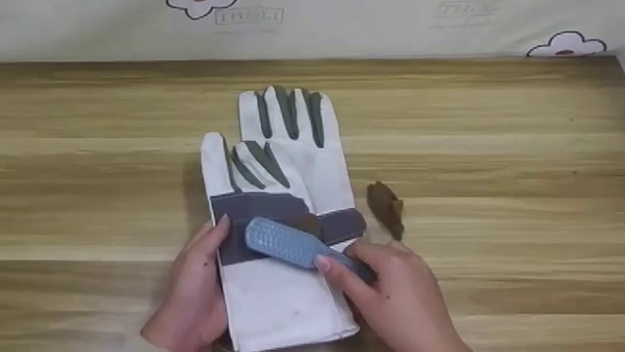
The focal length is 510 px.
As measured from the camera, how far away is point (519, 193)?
71.4cm

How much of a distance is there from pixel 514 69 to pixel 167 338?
0.620m

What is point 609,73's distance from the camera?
82.0 cm

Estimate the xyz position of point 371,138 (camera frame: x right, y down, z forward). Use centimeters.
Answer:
(7.7, -5.1, 71.3)

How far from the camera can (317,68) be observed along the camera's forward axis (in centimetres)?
76.5

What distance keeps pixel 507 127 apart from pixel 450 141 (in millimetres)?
82

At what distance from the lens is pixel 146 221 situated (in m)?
0.622

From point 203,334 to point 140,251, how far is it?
17.4cm

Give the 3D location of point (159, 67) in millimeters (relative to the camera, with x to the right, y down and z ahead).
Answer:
(-230, -164, 736)

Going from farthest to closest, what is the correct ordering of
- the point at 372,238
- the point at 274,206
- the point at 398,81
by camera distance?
the point at 398,81
the point at 372,238
the point at 274,206

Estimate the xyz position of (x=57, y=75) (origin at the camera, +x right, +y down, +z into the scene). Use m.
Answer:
(-0.381, -0.148, 0.698)

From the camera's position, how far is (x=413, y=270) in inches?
19.79

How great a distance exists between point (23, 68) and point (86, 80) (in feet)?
0.347

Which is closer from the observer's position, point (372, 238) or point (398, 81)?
point (372, 238)

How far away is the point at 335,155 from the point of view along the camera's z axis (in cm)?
69.2

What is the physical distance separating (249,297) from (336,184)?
0.697ft

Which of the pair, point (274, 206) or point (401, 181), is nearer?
point (274, 206)

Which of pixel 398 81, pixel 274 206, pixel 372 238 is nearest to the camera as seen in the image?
pixel 274 206

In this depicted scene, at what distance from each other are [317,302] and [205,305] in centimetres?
11.3

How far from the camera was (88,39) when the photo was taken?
654 millimetres

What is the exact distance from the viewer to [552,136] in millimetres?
757

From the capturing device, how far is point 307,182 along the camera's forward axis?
64.8cm
